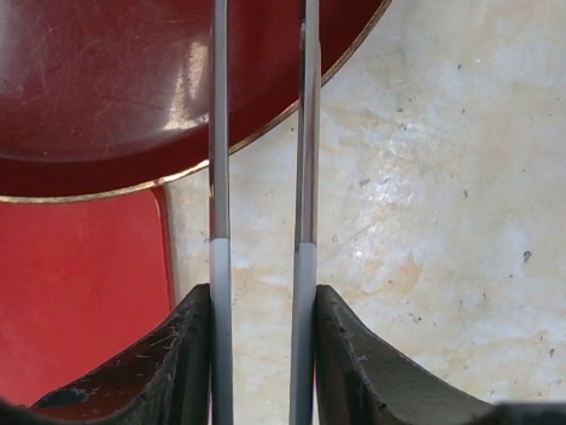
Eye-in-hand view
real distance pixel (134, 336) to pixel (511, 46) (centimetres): 20
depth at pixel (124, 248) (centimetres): 22
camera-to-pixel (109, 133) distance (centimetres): 21
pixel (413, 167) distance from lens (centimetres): 23
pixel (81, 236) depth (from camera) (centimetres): 22
